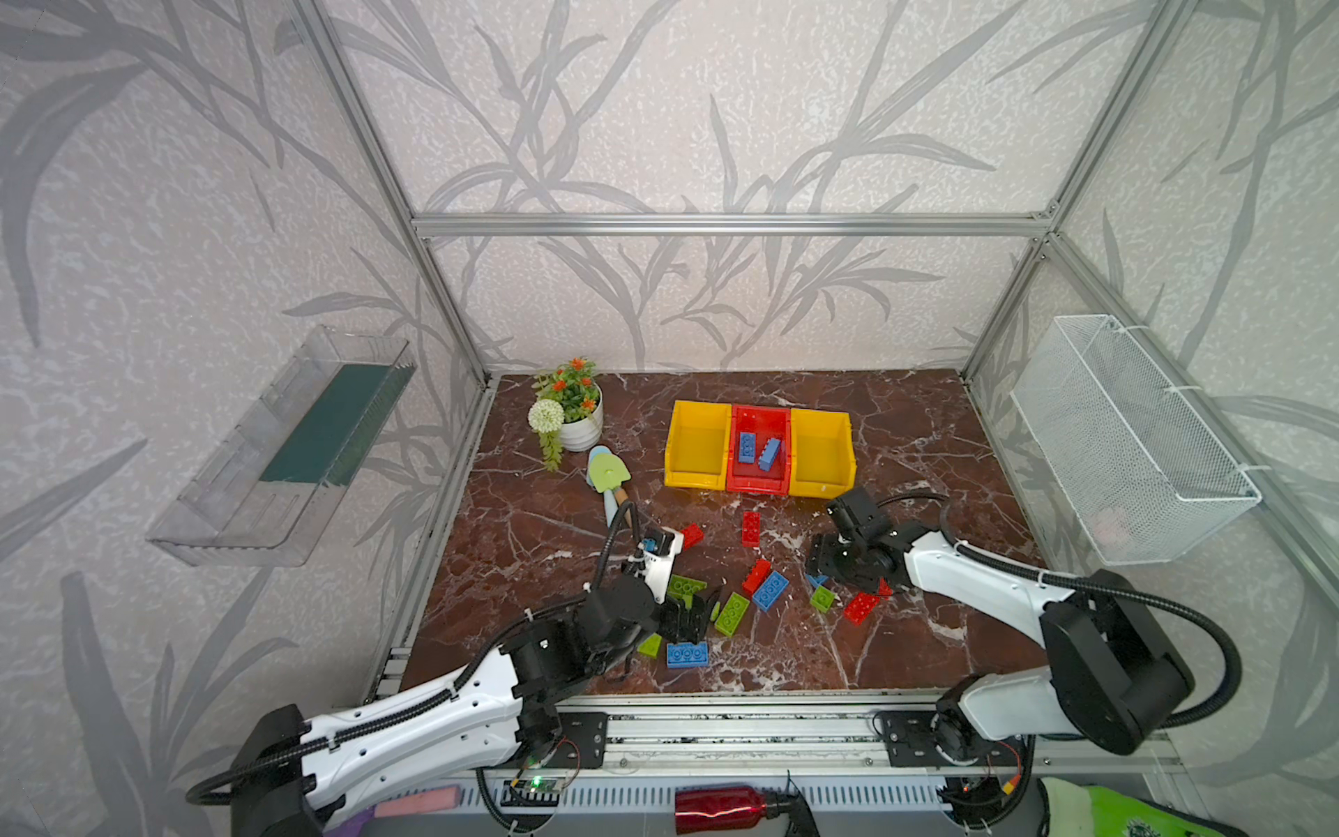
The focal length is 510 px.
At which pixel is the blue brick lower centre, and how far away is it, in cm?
(766, 596), 87.2 cm
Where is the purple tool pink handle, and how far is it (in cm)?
(436, 798), 68.9 cm
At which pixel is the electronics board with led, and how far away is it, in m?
(531, 791), 0.718 m
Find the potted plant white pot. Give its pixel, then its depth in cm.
(565, 415), 98.1 cm
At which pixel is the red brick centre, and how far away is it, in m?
(762, 568), 0.907 m
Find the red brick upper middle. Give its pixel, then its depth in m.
(751, 519), 0.975 m
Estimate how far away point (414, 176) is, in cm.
89.9
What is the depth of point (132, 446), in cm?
51.2
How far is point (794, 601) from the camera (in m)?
0.886
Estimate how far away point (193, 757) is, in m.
0.575
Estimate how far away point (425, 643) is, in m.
0.846
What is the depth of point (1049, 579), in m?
0.496
